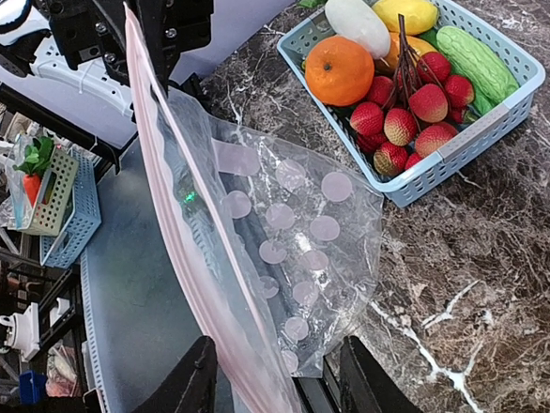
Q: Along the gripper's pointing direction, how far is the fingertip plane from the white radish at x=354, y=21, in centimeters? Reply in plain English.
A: To be level with the white radish at x=354, y=21, the gripper must still advance 32.6 cm.
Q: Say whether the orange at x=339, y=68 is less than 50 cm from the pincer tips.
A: Yes
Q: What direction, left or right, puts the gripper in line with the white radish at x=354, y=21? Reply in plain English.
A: In this image, the white radish at x=354, y=21 sits on the gripper's right.
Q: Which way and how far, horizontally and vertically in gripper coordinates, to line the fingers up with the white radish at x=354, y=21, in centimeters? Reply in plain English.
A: In gripper coordinates, pointing the fingers straight at the white radish at x=354, y=21 calls for a shift of 8.9 cm to the right and 11.9 cm up.
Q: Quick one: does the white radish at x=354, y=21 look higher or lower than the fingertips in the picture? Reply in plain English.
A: The white radish at x=354, y=21 is higher in the picture.
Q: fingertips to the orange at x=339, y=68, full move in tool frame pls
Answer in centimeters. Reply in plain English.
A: In the end effector's own frame, reaching the orange at x=339, y=68 takes a move of 5.9 cm to the right, 6.5 cm up and 25.3 cm forward.
